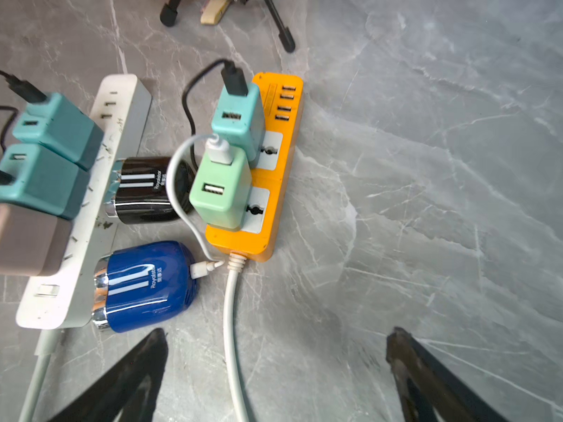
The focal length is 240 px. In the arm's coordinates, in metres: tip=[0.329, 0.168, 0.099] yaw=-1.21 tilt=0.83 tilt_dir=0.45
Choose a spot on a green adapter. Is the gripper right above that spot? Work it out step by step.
Green adapter: at (222, 182)
Where the gripper would land: (289, 323)
Offset right in the picture ≈ -0.034 m
Offset up in the picture ≈ 0.074 m
Picture right, in the arm's axes = (cos(yaw), sin(yaw)) = (cos(-1.21), sin(-1.21)) = (0.353, -0.936)
Picture up, in the arm's axes = (-sin(yaw), cos(yaw)) = (0.936, 0.353)
Move = offset right × picture right + offset up × picture up = -0.034 × (0.353, -0.936) + 0.074 × (0.936, 0.353) = (0.057, 0.058) m
Goal = tip + move = (0.329, 0.168) + (0.057, 0.058) = (0.386, 0.226) m
Length of the move = √(0.057² + 0.058²) = 0.081 m
Lined up (within 0.02 m)? 0.081 ≥ 0.02, so no
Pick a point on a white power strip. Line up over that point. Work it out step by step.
White power strip: at (56, 304)
Where the gripper would land: (289, 323)
Offset right in the picture ≈ -0.171 m
Offset up in the picture ≈ 0.010 m
Picture right, in the arm's axes = (cos(yaw), sin(yaw)) = (cos(-1.21), sin(-1.21)) = (0.353, -0.936)
Picture up, in the arm's axes = (-sin(yaw), cos(yaw)) = (0.936, 0.353)
Move = offset right × picture right + offset up × picture up = -0.171 × (0.353, -0.936) + 0.010 × (0.936, 0.353) = (-0.051, 0.164) m
Goal = tip + move = (0.329, 0.168) + (-0.051, 0.164) = (0.278, 0.332) m
Length of the move = √((-0.051)² + 0.164²) = 0.172 m
Lined up before moving (within 0.02 m)? 0.172 ≥ 0.02, so no
